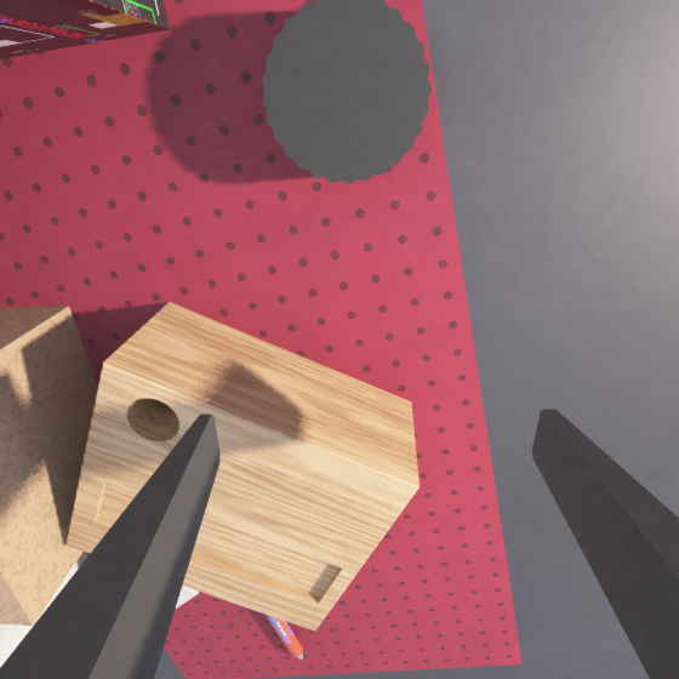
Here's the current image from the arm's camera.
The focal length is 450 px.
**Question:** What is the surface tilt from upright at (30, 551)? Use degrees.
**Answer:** About 0°.

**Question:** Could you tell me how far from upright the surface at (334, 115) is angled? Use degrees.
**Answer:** About 90°.

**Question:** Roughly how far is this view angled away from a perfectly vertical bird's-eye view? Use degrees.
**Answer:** About 28°.

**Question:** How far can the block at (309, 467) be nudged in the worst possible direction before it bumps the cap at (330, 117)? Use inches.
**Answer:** About 3 inches.

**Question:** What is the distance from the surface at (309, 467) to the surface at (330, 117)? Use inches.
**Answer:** About 5 inches.

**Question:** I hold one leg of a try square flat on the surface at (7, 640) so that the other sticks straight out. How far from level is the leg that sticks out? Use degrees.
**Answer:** About 7°.

